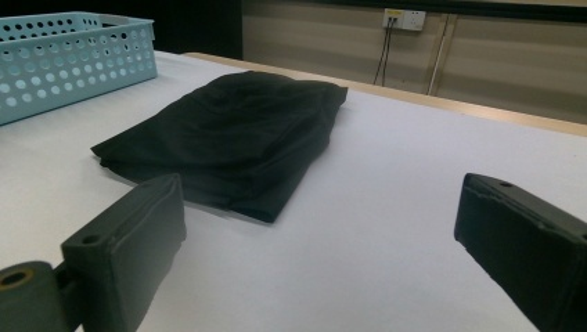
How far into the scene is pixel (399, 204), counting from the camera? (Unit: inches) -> 9.1 in.
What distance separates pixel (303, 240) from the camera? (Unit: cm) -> 20.1 cm.
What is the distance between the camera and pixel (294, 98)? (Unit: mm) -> 325 mm.
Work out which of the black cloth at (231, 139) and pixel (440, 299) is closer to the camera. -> Pixel (440, 299).
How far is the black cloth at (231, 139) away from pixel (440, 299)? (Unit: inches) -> 7.7 in.
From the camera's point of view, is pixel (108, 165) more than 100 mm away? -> Yep.
